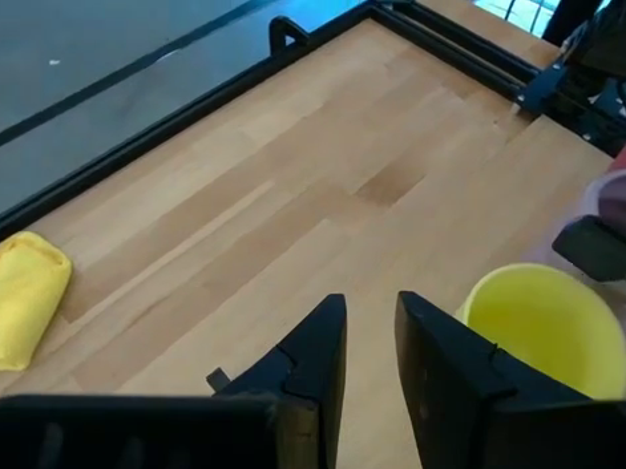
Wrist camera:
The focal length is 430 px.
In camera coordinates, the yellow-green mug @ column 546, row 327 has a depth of 25.7cm.
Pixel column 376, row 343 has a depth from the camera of 30.7cm.
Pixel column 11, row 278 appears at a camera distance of 45.4cm.
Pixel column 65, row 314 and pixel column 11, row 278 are 6.6cm apart.
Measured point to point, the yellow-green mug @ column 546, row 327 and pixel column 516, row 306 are 2.3cm apart.
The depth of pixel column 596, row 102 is 61.0cm.
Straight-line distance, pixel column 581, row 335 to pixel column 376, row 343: 12.8cm.
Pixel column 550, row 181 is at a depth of 39.0cm.
